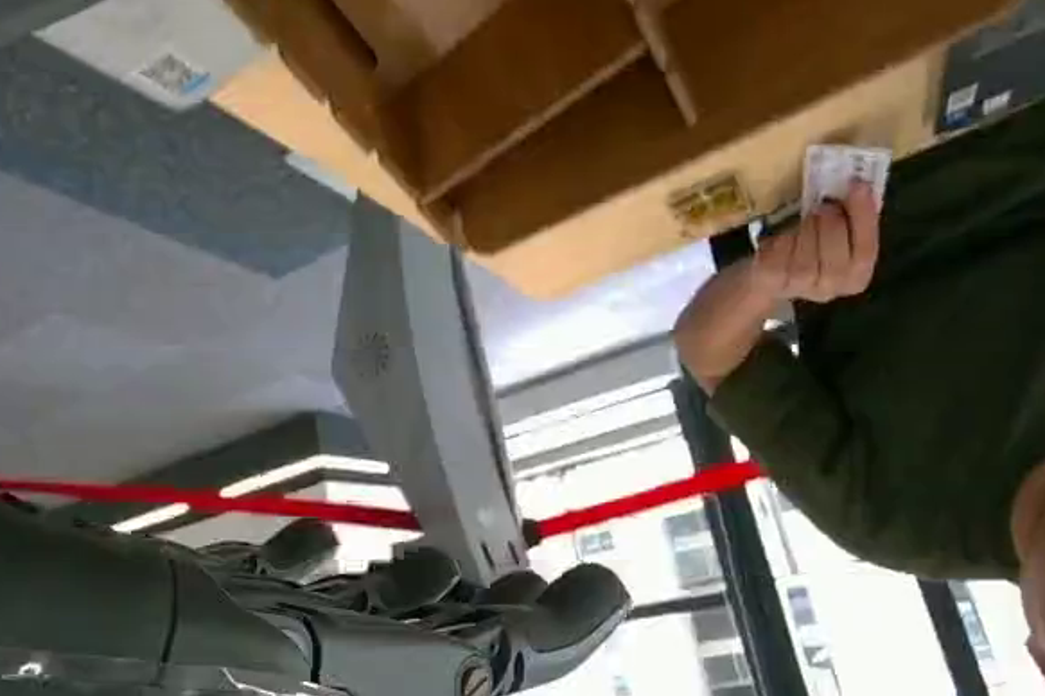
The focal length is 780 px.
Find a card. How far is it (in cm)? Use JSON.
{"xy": [843, 173], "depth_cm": 58.9}
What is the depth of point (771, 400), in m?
0.807
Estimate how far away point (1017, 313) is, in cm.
72.0
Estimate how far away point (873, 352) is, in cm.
79.7
